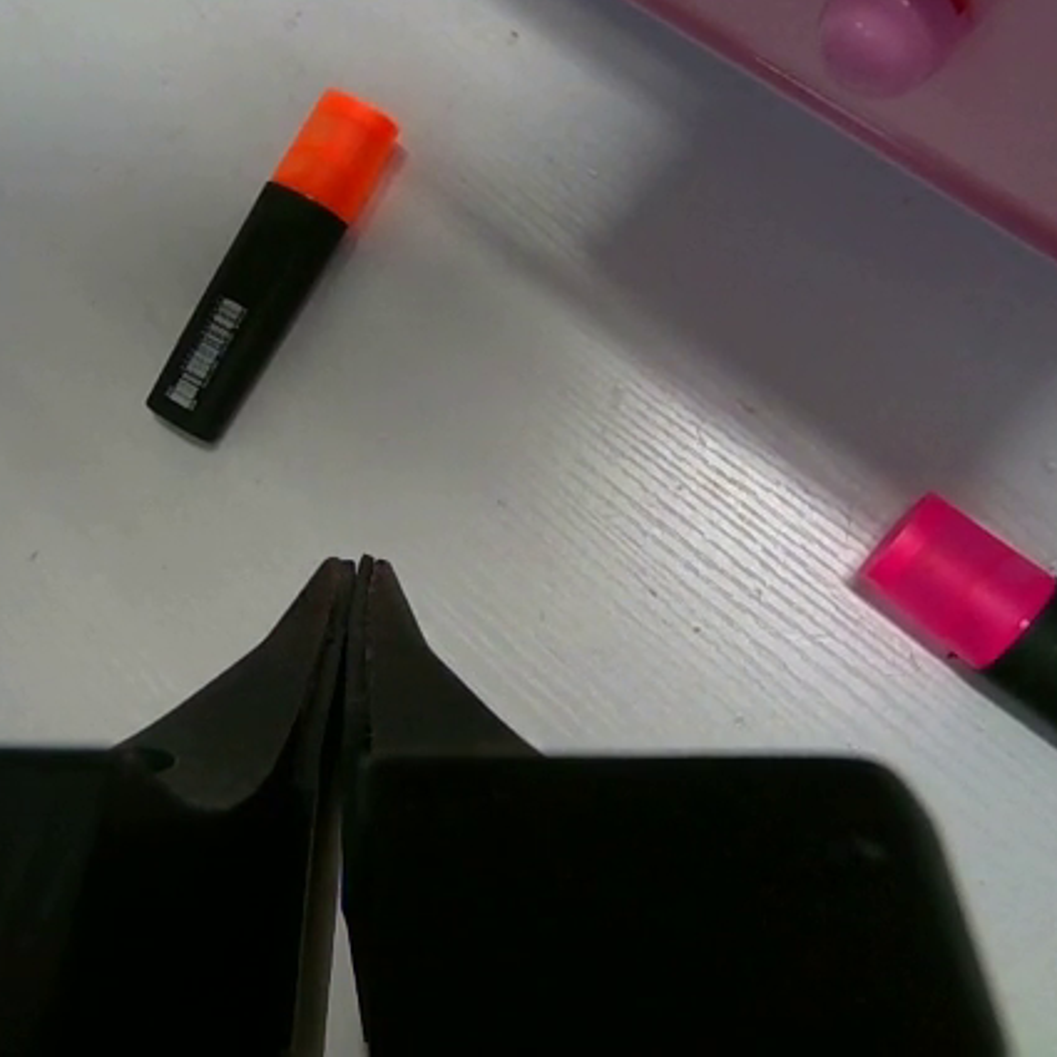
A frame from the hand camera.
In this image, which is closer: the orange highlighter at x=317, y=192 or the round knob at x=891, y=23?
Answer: The round knob.
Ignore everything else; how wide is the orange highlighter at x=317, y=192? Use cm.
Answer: 2.5 cm.
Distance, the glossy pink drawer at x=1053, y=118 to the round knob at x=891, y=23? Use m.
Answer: 0.029 m.
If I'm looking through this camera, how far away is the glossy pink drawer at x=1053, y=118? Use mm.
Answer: 138 mm.
